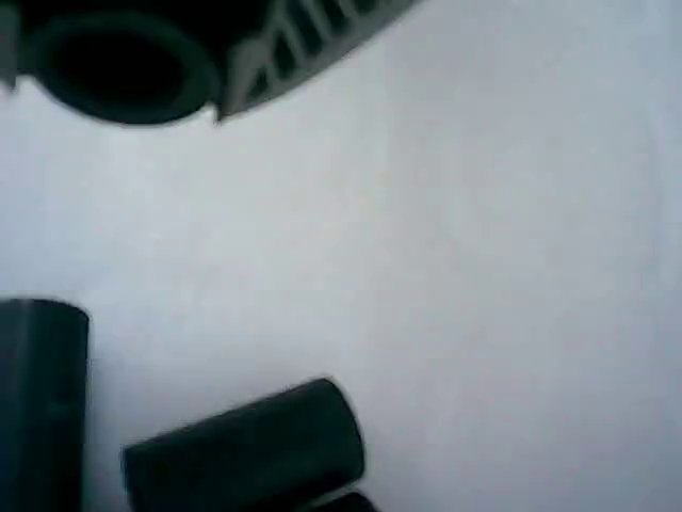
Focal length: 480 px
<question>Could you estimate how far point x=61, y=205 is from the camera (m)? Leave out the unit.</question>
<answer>0.210</answer>
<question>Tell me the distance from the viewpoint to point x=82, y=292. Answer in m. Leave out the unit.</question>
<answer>0.222</answer>
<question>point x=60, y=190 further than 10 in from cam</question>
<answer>no</answer>
